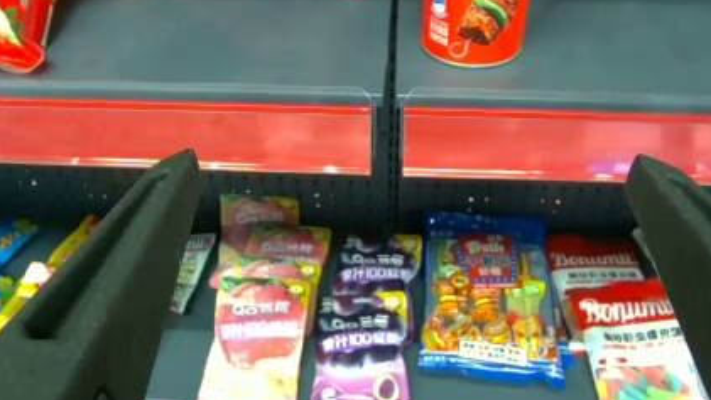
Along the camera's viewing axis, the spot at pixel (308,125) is 31.2 cm out.
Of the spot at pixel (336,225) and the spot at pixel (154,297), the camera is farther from the spot at pixel (336,225).
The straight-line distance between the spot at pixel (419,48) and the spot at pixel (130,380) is 30.5 cm.
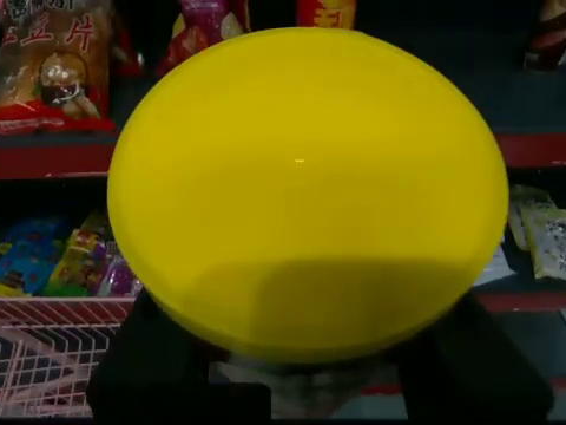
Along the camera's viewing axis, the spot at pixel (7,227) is 88.8 cm out.
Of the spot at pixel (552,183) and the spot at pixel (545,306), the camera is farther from the spot at pixel (552,183).
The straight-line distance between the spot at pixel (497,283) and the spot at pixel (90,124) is 81.2 cm.
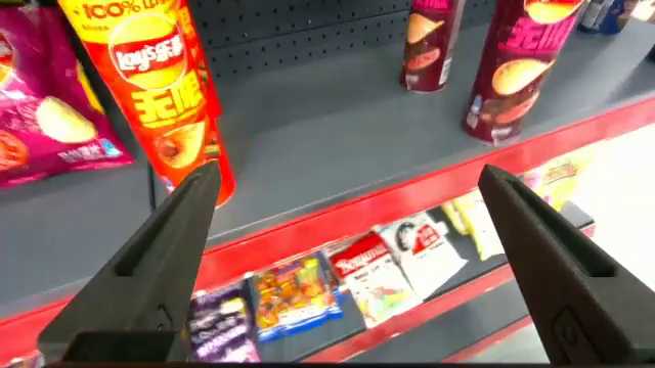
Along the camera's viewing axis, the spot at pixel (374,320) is 64.9 cm out.
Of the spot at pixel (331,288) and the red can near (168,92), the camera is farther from the spot at pixel (331,288).
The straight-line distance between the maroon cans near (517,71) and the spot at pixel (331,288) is 50.9 cm.
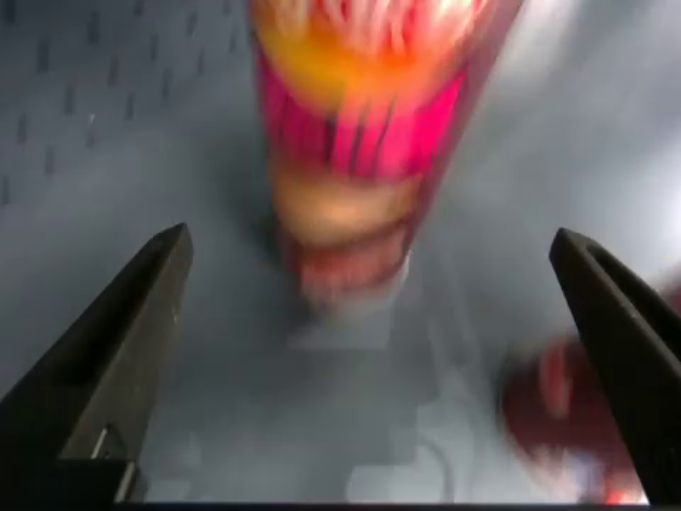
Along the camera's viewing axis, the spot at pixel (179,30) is 24.9 cm out.
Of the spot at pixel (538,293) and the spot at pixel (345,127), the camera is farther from the spot at pixel (538,293).
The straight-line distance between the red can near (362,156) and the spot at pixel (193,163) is 16.5 cm.
